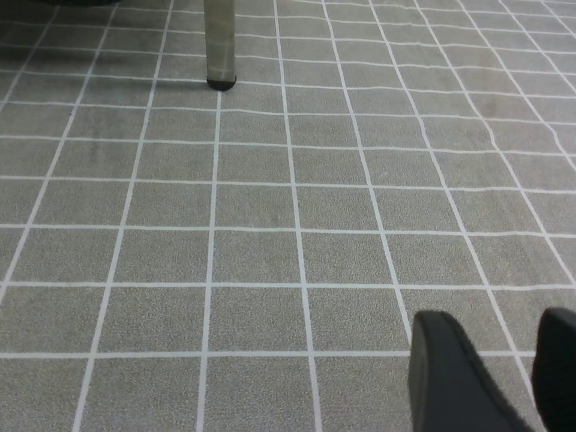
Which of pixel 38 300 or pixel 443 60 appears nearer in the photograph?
pixel 38 300

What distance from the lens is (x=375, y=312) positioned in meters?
0.263

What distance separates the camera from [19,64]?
405mm

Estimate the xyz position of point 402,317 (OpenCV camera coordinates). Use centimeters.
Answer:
(5.5, 4.9, 26.3)

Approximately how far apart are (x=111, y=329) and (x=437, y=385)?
18.9 cm

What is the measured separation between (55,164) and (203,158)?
88 millimetres

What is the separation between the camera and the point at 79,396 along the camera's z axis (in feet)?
0.722

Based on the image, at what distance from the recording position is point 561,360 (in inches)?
3.92

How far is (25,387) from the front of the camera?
0.724ft

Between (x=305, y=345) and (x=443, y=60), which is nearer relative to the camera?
(x=305, y=345)

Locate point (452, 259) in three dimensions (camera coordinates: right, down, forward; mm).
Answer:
(89, 23, 295)

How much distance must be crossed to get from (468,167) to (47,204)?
0.258 meters

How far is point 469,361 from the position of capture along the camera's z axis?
9.4 cm

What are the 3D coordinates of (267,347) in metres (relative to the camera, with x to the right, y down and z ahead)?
(-0.009, 0.059, 0.244)

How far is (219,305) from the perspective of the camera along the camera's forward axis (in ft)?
0.849

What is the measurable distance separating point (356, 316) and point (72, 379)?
0.424ft

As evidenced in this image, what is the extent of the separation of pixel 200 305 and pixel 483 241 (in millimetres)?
161

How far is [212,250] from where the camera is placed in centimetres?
28.4

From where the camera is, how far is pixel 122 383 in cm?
22.6

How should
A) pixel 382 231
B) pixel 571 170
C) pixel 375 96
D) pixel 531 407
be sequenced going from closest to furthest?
pixel 531 407 → pixel 382 231 → pixel 571 170 → pixel 375 96

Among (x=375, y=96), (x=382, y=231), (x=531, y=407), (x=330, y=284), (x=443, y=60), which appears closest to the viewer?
(x=531, y=407)

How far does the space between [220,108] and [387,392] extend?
232 millimetres

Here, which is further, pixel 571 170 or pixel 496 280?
pixel 571 170
